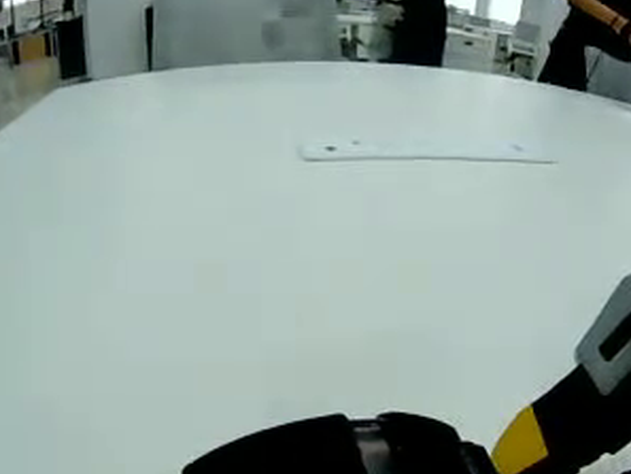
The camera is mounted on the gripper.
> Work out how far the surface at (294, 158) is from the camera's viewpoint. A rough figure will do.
approximately 17 inches
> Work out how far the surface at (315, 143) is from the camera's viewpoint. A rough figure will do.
approximately 19 inches
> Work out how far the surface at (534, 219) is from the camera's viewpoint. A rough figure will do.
approximately 14 inches
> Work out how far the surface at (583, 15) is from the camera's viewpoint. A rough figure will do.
approximately 43 inches
